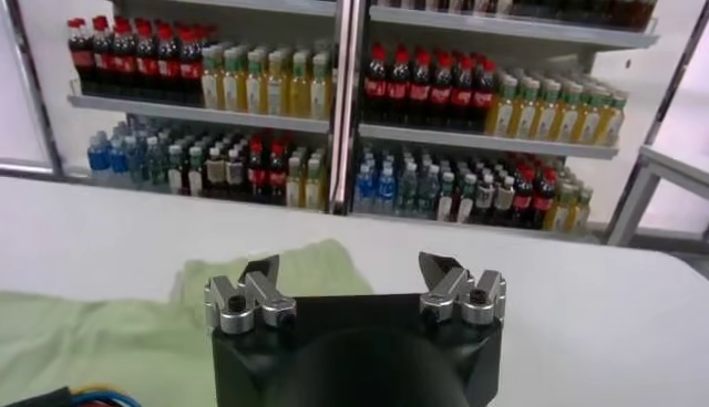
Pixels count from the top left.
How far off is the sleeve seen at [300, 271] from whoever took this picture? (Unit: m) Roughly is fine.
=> Estimated at 0.37 m.
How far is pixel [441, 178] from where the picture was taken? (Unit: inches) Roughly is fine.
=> That's 52 in.
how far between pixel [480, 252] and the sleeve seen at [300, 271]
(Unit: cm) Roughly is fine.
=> Around 21 cm.
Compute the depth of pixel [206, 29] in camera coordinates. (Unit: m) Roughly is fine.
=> 1.30 m, roughly.
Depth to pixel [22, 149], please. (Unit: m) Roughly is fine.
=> Close to 1.98 m.
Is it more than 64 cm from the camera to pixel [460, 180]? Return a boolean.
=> True
